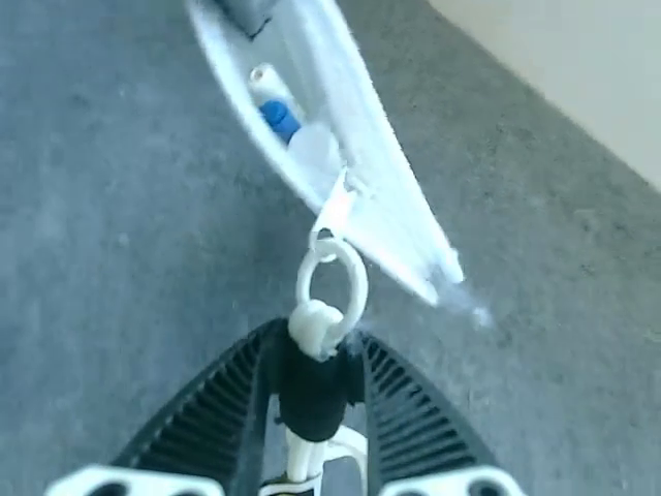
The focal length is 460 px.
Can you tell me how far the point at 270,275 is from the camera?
0.947ft

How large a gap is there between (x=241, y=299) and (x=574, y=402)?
211 millimetres

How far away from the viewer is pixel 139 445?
8.2cm

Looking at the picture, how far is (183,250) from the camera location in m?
0.287

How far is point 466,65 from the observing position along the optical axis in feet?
1.442

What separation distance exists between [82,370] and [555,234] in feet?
1.052

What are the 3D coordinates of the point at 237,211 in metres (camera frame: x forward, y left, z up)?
(0.309, 0.070, 0.025)

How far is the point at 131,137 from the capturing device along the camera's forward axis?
1.063 ft

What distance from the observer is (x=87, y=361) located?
24.3cm

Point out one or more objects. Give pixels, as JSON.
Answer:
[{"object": "pouch", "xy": [341, 145]}]

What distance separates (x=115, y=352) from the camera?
0.248 m

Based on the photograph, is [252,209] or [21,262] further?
[252,209]

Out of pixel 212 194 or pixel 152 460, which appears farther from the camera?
pixel 212 194

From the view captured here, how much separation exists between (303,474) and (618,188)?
370 millimetres

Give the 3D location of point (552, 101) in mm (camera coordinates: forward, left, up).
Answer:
(435, -194, 136)

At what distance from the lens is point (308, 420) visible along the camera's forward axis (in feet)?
0.388

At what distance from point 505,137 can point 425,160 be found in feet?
0.275

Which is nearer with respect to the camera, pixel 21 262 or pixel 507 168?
pixel 21 262
